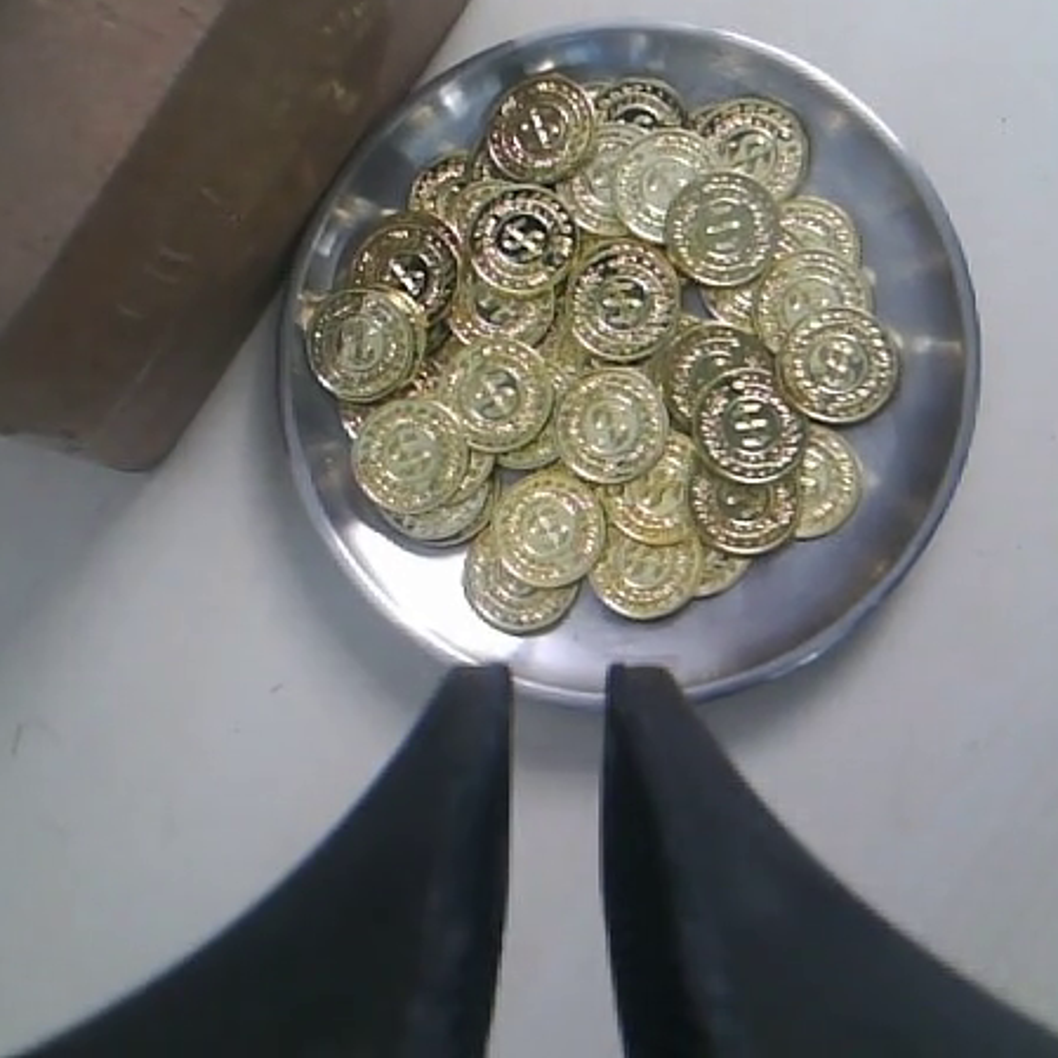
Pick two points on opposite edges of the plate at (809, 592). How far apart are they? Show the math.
True size ≈ 20.3 cm
Opposite edges: (280, 391), (975, 336)
Size in pixels = √((975 − 280)² + (391 − 336)²) = 697 px
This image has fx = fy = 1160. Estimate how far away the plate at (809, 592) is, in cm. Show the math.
Depth = focal length × true size / size in pixels = 1160 × 20.3 / 697 = 33.8 cm
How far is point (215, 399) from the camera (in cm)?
36.2
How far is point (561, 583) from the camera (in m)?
0.338
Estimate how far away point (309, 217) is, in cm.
35.3
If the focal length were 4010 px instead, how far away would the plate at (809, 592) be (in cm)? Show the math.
Depth = focal length × true size / size in pixels = 4010 × 20.3 / 697 = 116.8 cm
